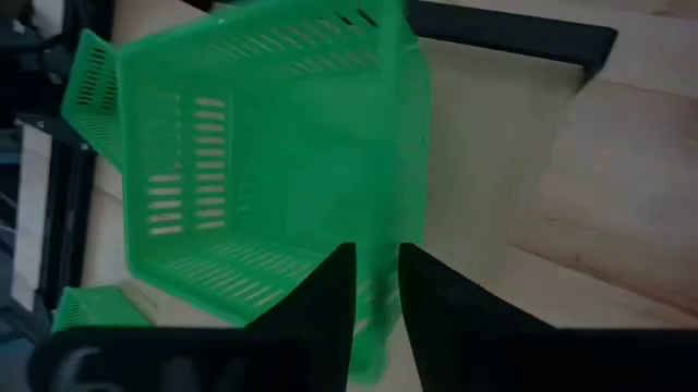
I'm wondering how far the spot at pixel x=634, y=245 is from the spot at pixel x=169, y=247. Give it in metres. A rough figure will do.
0.31 m
From the spot at pixel x=111, y=198, how far is the spot at pixel x=458, y=131? Give it in metres. A rough figure will do.
0.47 m
What depth does the camera see the spot at pixel x=156, y=318 at? Give it in metres. A rough figure will do.
0.48 m
Which one's nearer, the spot at pixel x=644, y=315 or the spot at pixel x=101, y=142?
The spot at pixel x=644, y=315
Which has the lower depth value, the spot at pixel x=458, y=131 or the spot at pixel x=111, y=198?
The spot at pixel x=458, y=131
how far between the spot at pixel x=156, y=318 and the spot at pixel x=101, y=142
Give it in metres. A rough figure will do.
0.24 m
How far is the spot at pixel x=169, y=247 from where the picture was taken? Give it in metres. A rough figure will do.
0.19 m
Tell me how far into the scene the spot at pixel x=634, y=245 sits, measured from the camera. Give it in metres. A rough figure will do.
0.25 m
